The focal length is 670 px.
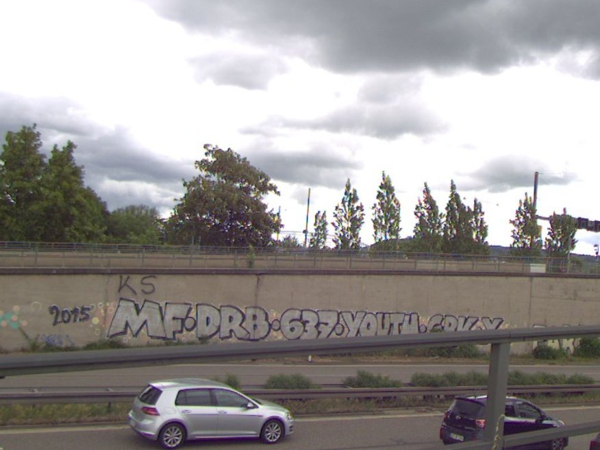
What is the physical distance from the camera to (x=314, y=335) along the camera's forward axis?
3860 centimetres

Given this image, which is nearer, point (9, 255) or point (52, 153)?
point (9, 255)

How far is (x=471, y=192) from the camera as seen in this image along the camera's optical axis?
61.9 meters

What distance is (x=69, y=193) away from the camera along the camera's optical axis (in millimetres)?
41159

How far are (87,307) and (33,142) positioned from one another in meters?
14.3

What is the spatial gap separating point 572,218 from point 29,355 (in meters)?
65.2

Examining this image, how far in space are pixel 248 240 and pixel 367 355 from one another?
1301 cm

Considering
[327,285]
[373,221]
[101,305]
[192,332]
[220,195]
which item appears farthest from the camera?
[373,221]

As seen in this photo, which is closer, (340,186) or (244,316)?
(244,316)

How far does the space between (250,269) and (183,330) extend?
4783 mm

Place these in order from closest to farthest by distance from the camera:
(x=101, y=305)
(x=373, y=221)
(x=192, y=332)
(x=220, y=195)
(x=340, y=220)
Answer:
(x=101, y=305), (x=192, y=332), (x=220, y=195), (x=373, y=221), (x=340, y=220)

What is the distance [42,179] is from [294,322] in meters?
16.5

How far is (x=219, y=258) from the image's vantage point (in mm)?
42924

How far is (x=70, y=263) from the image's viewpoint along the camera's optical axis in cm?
3216

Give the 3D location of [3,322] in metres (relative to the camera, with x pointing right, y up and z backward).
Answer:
(-13.36, -4.29, -30.84)

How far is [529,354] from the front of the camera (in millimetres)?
45025

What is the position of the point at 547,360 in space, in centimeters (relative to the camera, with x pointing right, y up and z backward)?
(1613, -845, -4292)

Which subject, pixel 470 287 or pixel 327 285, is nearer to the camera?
pixel 327 285

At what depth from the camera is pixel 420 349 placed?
1658 inches

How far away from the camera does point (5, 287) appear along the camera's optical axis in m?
30.9

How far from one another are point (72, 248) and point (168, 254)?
5.54 meters

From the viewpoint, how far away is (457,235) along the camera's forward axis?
66268 mm

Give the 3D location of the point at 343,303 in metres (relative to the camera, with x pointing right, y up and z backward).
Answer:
(2.63, -4.49, -40.02)
